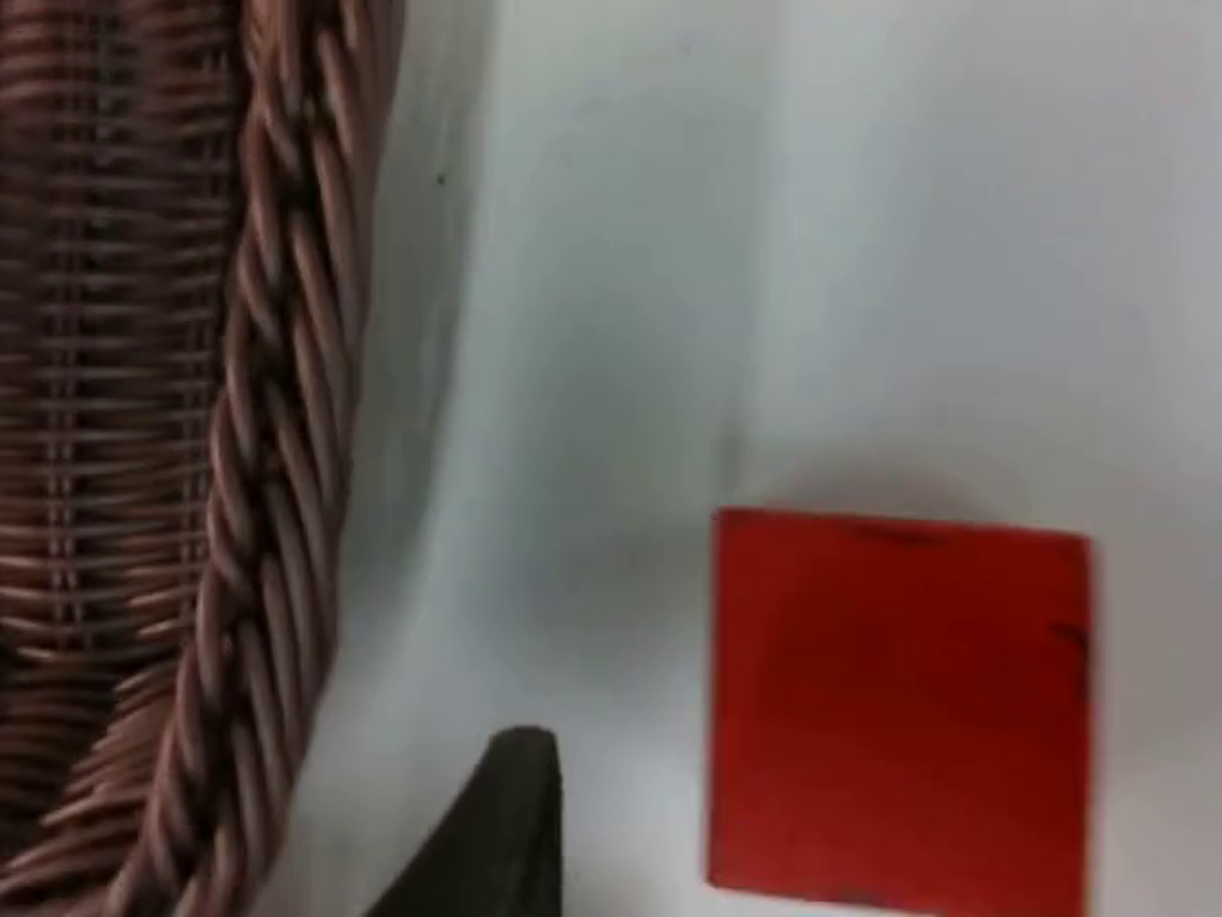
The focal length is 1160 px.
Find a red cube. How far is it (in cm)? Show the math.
Pixel: (898, 705)
Edges: (711, 710), (1091, 717)
Apparent size = √((1091 − 711)² + (717 − 710)²) = 380 px
Physical size ≈ 4.7 cm
Depth = focal length × physical size ÷ apparent size = 1160 × 4.7 ÷ 380 = 14.3 cm
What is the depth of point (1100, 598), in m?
0.19
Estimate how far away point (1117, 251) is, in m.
0.20
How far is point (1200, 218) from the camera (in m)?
0.19
